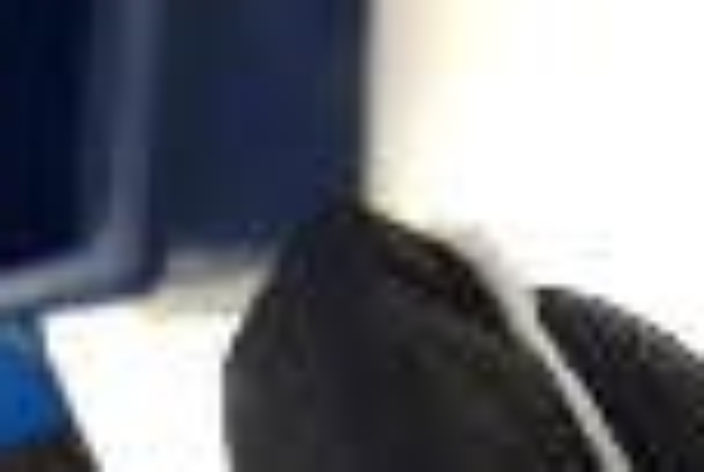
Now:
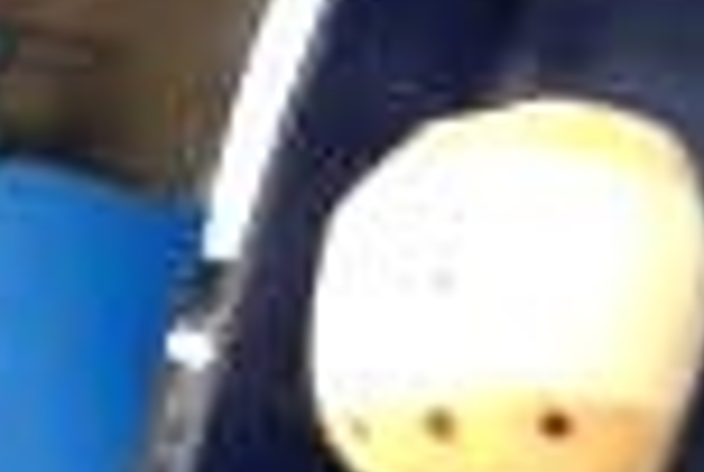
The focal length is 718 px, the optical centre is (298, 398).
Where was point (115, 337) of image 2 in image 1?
hidden
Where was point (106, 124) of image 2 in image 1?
hidden
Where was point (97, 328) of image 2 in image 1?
out of view
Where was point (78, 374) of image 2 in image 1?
out of view
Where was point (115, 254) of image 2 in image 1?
out of view
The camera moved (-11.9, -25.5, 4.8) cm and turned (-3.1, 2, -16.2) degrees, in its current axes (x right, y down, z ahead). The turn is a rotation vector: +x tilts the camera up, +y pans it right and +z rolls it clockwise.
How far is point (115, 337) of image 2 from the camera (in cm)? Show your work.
In image 1: hidden, so can't triangulate
Depth by eye ≈ 70.9 cm
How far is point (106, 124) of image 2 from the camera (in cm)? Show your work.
In image 1: hidden, so can't triangulate
Depth by eye ≈ 216.8 cm
